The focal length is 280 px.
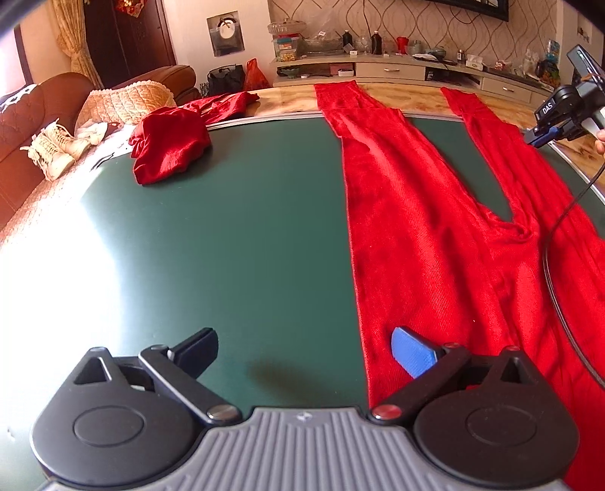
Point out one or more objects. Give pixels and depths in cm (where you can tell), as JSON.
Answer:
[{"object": "dark green mat", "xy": [246, 234], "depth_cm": 22.6}, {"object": "crumpled red garment", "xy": [170, 147], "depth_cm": 32.4}, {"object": "cable", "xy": [546, 258]}, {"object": "sofa", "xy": [34, 125]}]

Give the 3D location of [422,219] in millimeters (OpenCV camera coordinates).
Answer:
(92, -33, 207)

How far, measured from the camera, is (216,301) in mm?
185

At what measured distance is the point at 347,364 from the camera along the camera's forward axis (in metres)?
0.149

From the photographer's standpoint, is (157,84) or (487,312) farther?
(157,84)

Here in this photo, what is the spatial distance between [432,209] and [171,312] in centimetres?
22.0

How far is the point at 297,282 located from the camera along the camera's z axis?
19.0cm

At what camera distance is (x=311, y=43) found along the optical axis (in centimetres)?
144.4

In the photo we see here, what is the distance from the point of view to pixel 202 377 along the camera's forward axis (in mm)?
150

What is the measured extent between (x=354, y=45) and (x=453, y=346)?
2107 mm

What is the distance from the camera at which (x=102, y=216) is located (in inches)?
11.10

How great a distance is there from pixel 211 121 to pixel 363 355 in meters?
0.496

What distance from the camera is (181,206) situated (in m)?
0.266

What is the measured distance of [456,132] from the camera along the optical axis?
0.332 m

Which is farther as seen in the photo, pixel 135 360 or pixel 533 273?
pixel 533 273

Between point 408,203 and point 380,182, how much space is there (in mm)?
39

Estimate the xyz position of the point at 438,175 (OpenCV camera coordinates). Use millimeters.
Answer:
(132, -86, 249)
